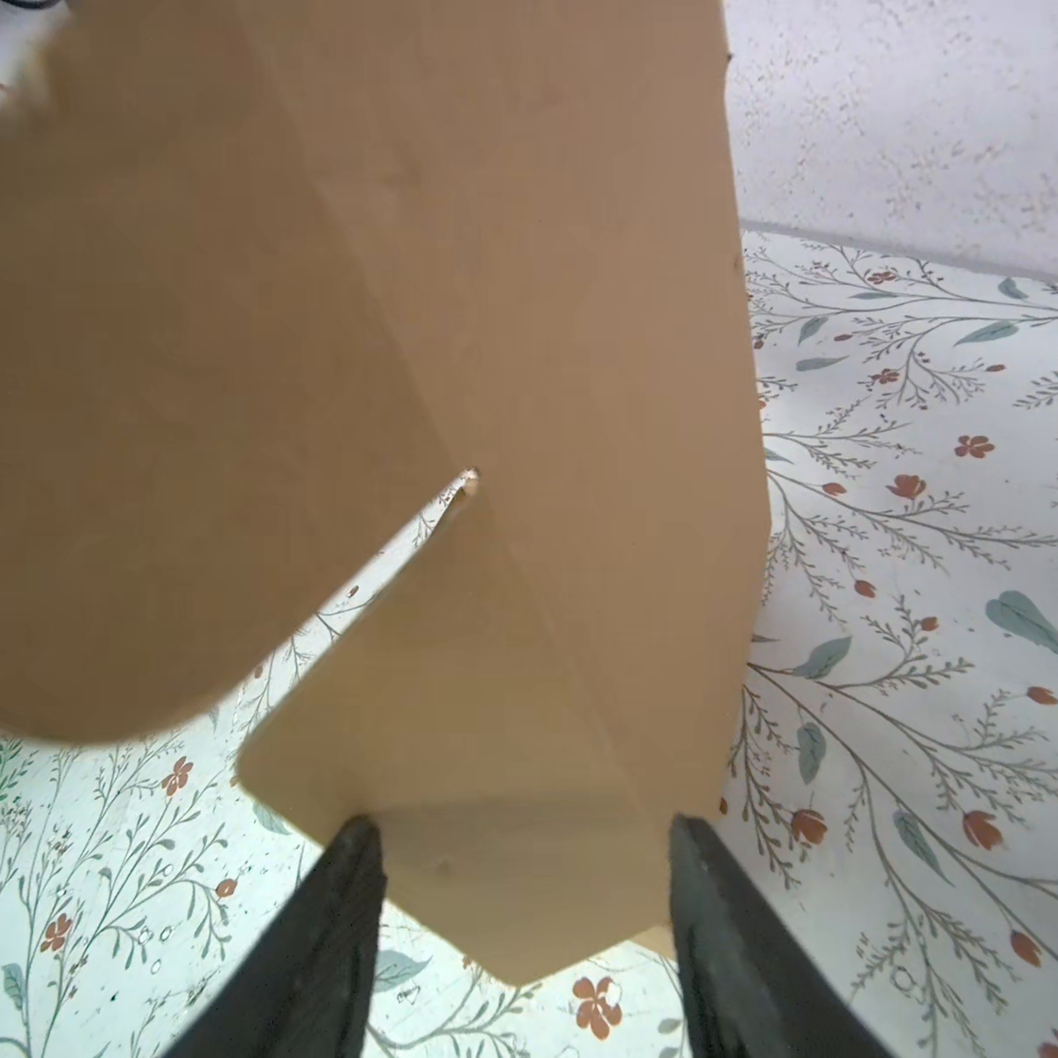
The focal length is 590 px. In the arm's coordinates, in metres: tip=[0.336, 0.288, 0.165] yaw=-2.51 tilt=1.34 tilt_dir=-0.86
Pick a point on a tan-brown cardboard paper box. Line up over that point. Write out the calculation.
Tan-brown cardboard paper box: at (324, 251)
Spot straight below the gripper: (680, 1057)
Error right in the image ≈ 0.008 m, after correcting for the viewing angle (in raw pixels, the point is left of the landing spot)
Error up in the image ≈ 0.016 m
Image right, in the arm's axes = (cos(yaw), sin(yaw)) = (cos(-2.51), sin(-2.51)) = (-0.807, -0.590)
Image up, in the arm's axes = (-sin(yaw), cos(yaw)) = (0.590, -0.807)
Move = error right × image right + error up × image up = 0.008 × (-0.807, -0.590) + 0.016 × (0.590, -0.807) = (0.003, -0.018) m
New position = tip + move = (0.336, 0.288) + (0.003, -0.018) = (0.339, 0.270) m
Length of the move = √(0.003² + (-0.018)²) = 0.018 m
Lined up to begin with (within 0.02 m)? 0.018 < 0.02, so yes
